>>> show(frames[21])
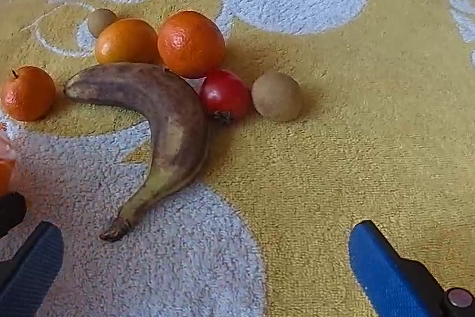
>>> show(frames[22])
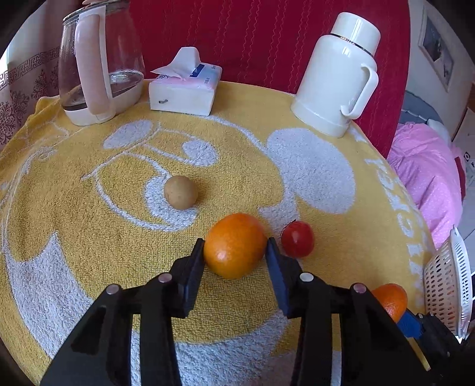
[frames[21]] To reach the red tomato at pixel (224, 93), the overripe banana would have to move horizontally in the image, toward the right.
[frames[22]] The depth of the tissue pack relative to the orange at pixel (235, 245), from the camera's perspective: farther.
